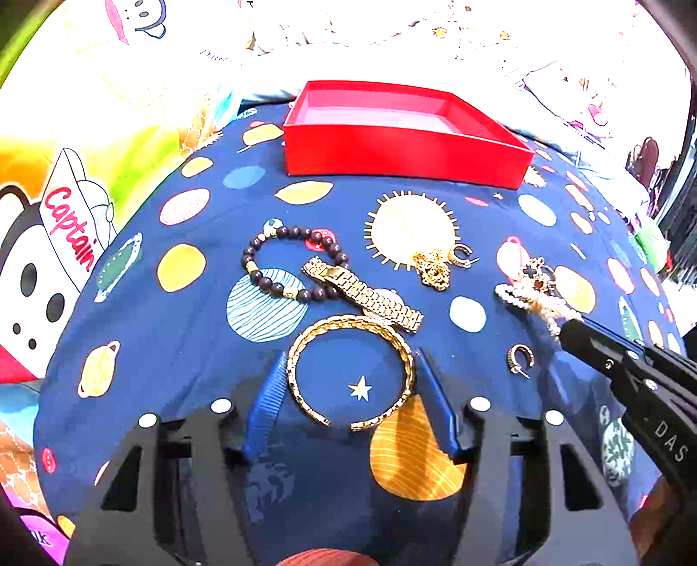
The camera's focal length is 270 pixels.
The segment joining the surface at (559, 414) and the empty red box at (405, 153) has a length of 21.4 cm.
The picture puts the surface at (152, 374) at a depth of 11.0 cm.
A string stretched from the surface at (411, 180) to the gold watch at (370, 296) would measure 13.6 cm.
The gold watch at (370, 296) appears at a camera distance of 14.4 cm.
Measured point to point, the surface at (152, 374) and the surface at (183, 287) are 5.9 cm apart.
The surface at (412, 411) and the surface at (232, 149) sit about 31.2 cm from each other.
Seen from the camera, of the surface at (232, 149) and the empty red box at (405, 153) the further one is the surface at (232, 149).
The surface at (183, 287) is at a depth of 14.5 cm.
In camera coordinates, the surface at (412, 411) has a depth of 11.2 cm.
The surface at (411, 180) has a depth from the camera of 22.5 cm.
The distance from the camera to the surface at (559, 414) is 6.0 cm.
